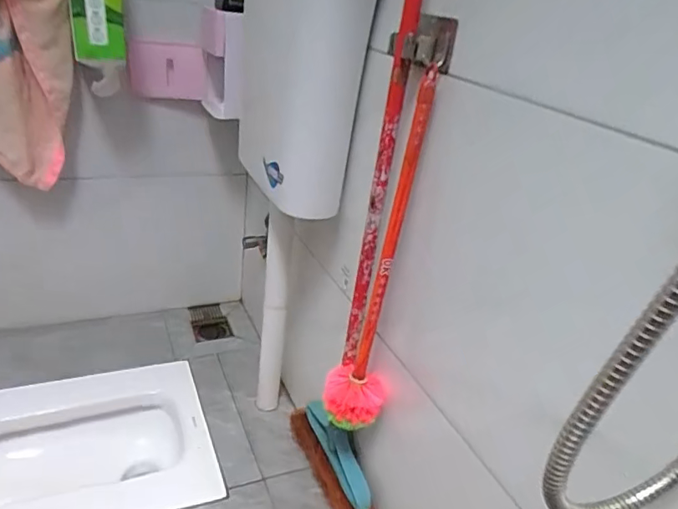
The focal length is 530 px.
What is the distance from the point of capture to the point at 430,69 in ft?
2.08

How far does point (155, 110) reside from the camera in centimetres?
121.7

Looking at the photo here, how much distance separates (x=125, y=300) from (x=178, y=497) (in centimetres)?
71.8

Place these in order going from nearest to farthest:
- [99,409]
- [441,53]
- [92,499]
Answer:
[441,53], [92,499], [99,409]

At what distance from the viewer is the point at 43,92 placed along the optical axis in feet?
3.40

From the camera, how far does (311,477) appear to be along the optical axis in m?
1.04

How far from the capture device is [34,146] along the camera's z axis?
1.09 meters

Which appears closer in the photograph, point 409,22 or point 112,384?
point 409,22

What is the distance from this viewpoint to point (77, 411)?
1163 mm

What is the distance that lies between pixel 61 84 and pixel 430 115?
772 millimetres

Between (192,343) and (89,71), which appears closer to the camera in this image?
(89,71)

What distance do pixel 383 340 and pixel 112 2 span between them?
2.250ft

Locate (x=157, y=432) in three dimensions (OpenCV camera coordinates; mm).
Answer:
(-395, 387, 1154)

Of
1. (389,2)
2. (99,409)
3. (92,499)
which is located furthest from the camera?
(99,409)

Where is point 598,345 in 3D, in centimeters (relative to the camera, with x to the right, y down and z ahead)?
(29.2, 10.2, 59.4)

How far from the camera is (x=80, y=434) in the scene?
45.08 inches

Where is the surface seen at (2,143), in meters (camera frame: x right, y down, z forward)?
(-0.669, -0.221, 1.054)

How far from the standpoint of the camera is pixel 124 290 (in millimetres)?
1517

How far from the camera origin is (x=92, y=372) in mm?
1228

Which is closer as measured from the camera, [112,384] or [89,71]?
[89,71]

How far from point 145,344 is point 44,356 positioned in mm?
221

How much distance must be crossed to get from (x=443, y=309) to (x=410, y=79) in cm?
31.1

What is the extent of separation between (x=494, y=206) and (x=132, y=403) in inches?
37.04
